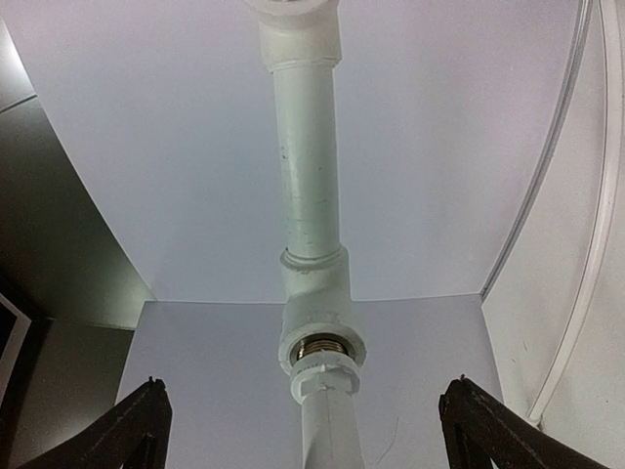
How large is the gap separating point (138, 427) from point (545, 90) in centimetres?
63.2

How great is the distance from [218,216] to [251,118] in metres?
0.245

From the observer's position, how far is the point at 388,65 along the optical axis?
0.439 meters

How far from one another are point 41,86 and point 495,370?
1174mm

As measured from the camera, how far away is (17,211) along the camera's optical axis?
0.753 metres

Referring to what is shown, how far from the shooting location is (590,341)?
0.357 m

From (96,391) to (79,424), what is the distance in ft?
0.546

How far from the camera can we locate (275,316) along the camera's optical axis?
35.37 inches

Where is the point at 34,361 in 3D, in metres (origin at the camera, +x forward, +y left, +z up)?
(1.180, 1.306, -0.606)

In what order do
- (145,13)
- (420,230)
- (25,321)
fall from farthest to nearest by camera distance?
(25,321) → (420,230) → (145,13)

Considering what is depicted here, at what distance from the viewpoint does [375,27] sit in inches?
15.66

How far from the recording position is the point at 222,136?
545 mm

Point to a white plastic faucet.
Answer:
(327, 415)

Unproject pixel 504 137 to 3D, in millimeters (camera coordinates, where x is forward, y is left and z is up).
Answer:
(502, -348, 171)

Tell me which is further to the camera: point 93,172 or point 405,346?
point 405,346

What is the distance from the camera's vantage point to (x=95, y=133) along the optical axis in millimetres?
537

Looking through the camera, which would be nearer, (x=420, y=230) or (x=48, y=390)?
(x=420, y=230)

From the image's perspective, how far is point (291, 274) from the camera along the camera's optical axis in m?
0.168
